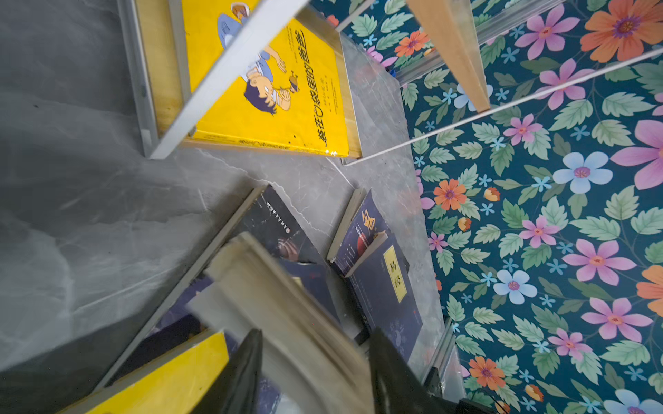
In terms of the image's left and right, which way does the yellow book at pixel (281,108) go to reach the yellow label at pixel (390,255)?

right

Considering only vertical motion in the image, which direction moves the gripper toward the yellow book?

up

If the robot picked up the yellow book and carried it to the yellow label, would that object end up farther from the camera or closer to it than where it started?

farther

